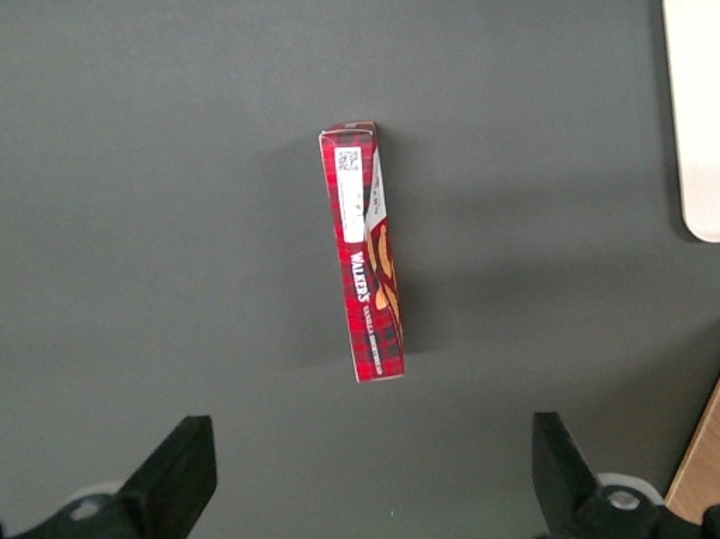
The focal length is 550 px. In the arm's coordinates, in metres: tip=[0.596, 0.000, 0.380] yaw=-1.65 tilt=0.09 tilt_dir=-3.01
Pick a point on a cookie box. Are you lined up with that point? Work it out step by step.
Cookie box: pixel (364, 250)
Going straight down, the gripper lands at: (387, 200)
Error right in the picture ~ -0.017 m
Error up in the picture ~ -0.022 m
Picture right, in the arm's axes = (cos(yaw), sin(yaw)) = (cos(-1.65), sin(-1.65)) = (-0.079, -0.997)
Picture up, in the arm's axes = (-sin(yaw), cos(yaw)) = (0.997, -0.079)
Move = error right * picture right + error up * picture up = -0.017 * (-0.079, -0.997) + (-0.022) * (0.997, -0.079) = (-0.021, 0.019) m
Target = tip + move = (0.596, 0.000) + (-0.021, 0.019) = (0.575, 0.019) m
Distance to move = sqrt((-0.021)**2 + 0.019**2) = 0.028 m
Lined up (within 0.02 m)? 0.028 >= 0.02, so no
